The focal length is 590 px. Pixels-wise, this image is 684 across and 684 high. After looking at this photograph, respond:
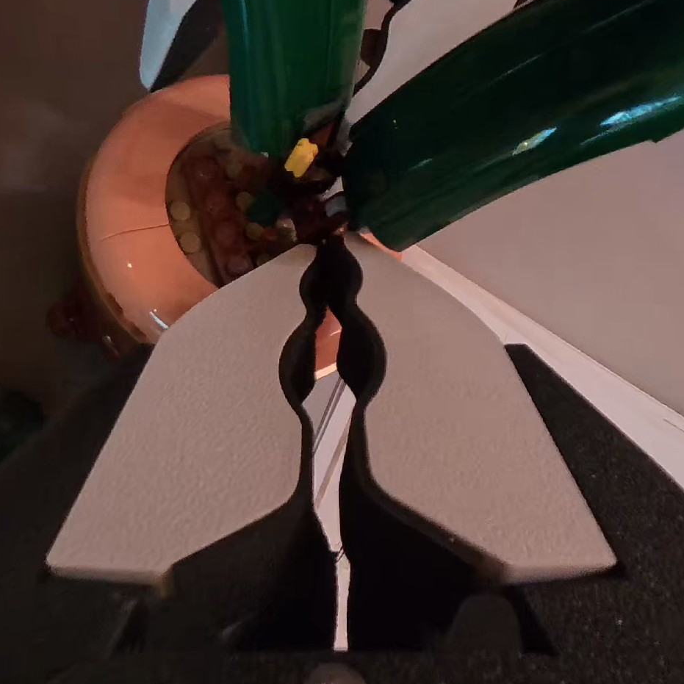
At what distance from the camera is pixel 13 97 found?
19.1cm

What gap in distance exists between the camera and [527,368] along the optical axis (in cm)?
9.1

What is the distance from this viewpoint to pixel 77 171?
0.194m

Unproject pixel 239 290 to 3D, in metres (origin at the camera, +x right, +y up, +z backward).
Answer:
(-0.019, 0.010, -0.107)

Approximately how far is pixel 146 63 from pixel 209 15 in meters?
0.020

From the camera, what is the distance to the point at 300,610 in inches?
7.38

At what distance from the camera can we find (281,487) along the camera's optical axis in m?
0.074

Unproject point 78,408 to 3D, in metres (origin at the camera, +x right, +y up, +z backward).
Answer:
(-0.037, -0.009, -0.084)

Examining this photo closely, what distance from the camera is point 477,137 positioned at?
0.098 m

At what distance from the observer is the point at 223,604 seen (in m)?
0.071

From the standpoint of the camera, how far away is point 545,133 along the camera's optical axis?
0.302 ft

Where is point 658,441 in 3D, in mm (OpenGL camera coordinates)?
(146, -44, -278)

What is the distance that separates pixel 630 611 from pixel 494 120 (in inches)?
2.85

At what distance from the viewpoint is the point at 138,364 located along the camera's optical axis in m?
0.091

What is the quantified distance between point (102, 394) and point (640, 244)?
0.981ft
